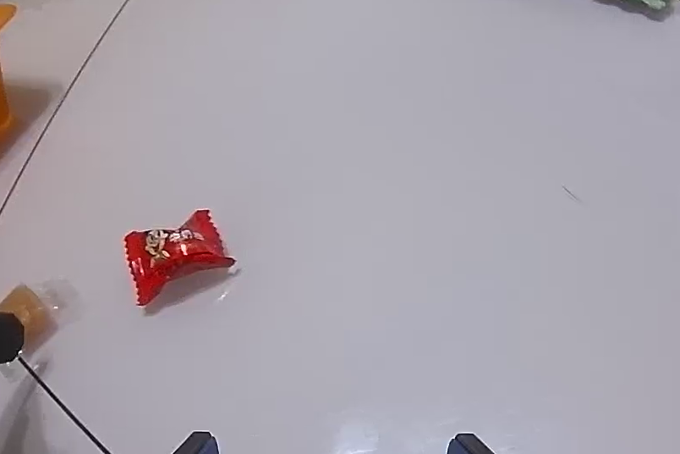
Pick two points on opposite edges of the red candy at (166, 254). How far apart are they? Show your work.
Actual size ~ 3.8 cm
Edge pixels: (131, 271), (217, 232)
Size in the image = sqrt((217 - 131)**2 + (271 - 232)**2) = 94 px
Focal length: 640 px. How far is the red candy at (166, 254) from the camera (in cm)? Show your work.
Distance = focal length * actual size / size in the image = 640 * 3.8 / 94 = 25.9 cm
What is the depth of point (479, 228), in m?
0.23
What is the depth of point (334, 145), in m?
0.27
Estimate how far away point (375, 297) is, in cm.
22.8
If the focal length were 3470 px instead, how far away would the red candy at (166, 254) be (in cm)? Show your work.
Distance = focal length * actual size / size in the image = 3470 * 3.8 / 94 = 140.3 cm
